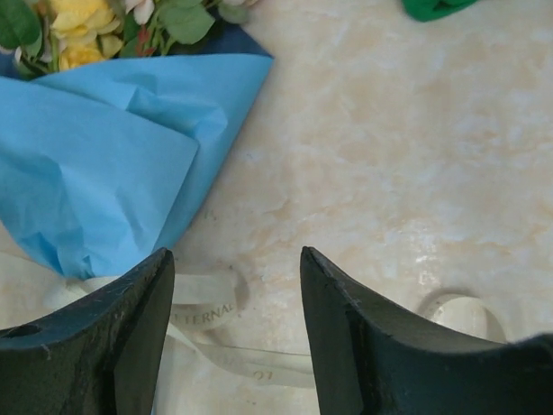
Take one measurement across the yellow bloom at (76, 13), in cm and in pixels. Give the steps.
True span ≈ 4.5 cm
Opposite edges: (53, 22), (107, 2)
Apparent span = √((107 − 53)² + (22 − 2)²) = 58 px
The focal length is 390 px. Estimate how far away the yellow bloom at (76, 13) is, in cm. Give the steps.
Depth = focal length × true span / apparent span = 390 × 4.5 / 58 = 30.3 cm
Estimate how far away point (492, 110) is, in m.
0.304
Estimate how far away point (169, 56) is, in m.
0.309
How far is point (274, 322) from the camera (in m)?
0.336
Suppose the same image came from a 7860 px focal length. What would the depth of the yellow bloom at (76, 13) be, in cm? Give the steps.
Depth = focal length × true span / apparent span = 7860 × 4.5 / 58 = 609.8 cm
